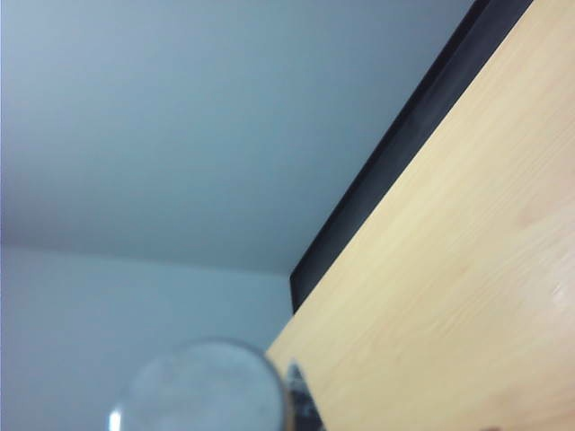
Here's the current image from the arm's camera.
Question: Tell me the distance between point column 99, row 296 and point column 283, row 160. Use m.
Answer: 1.29 m.

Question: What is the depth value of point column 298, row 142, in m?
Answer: 1.92 m.

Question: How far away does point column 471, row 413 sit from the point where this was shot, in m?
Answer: 0.43 m.

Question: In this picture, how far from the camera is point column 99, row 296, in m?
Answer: 2.29 m.

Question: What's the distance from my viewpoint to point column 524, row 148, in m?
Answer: 0.42 m.

